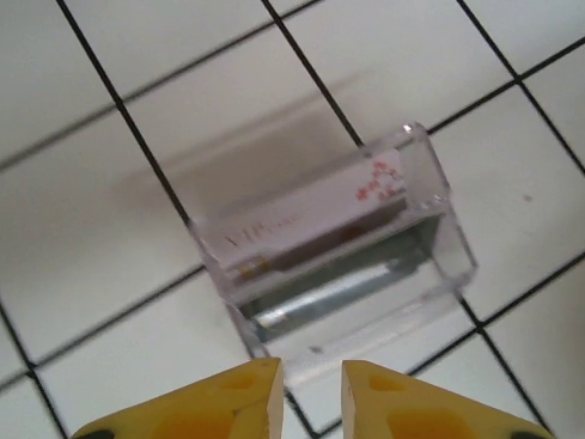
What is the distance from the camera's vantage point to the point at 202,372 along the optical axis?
0.234 meters

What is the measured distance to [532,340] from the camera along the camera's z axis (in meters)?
0.240

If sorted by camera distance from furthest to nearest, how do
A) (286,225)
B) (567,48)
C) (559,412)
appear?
(567,48), (559,412), (286,225)

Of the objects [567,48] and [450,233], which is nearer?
[450,233]

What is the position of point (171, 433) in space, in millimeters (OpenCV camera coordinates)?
(-18, 31, 70)

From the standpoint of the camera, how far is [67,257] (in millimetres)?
242

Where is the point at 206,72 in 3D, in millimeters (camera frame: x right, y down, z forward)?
(-47, -81, 260)

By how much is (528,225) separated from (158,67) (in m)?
0.219

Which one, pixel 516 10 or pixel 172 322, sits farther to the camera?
pixel 516 10

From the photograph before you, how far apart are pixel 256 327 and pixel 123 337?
0.066 m

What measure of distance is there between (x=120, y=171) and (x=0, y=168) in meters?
0.062

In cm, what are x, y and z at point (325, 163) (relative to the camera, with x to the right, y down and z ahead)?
(1.8, -3.0, 25.3)

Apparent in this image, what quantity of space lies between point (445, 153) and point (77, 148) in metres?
0.198

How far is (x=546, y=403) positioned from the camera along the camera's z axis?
0.234 meters

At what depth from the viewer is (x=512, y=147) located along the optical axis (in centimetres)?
25.7

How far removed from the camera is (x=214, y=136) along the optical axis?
0.254m

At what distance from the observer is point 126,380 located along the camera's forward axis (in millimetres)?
232

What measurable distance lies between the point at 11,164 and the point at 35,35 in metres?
0.074

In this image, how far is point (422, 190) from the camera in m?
0.205

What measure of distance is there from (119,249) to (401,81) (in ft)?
0.579

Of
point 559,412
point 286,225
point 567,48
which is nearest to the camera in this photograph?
point 286,225

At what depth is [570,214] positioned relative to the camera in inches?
9.89

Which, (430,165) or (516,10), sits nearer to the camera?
(430,165)
